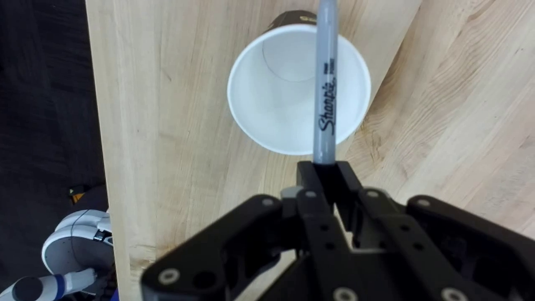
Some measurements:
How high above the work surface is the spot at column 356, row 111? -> Its height is 10 cm.
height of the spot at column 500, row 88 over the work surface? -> Its height is 0 cm.
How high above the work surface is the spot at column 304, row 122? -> It's 7 cm up.
